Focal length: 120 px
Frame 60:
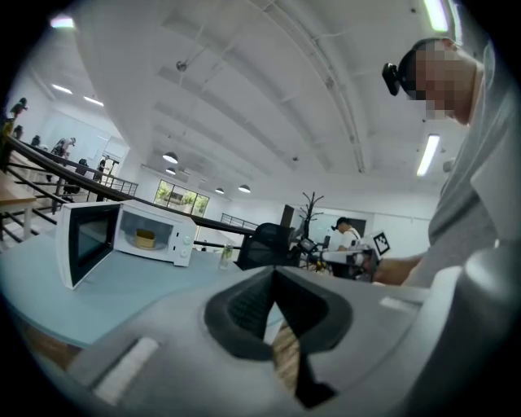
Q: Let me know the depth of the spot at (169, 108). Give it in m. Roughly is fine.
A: approximately 2.8 m
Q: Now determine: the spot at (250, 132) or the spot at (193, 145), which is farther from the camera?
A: the spot at (193, 145)
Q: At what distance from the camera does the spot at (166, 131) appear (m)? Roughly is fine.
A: approximately 3.8 m
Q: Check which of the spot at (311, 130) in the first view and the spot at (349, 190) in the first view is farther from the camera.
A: the spot at (349, 190) in the first view
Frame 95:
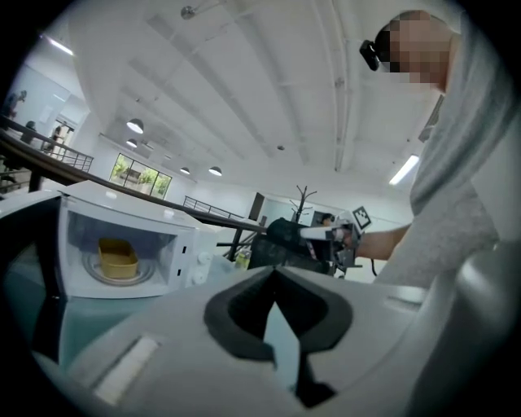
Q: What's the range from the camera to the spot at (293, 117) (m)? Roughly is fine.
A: approximately 2.6 m
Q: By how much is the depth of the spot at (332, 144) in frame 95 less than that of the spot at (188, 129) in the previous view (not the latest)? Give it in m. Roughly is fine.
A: 0.7 m
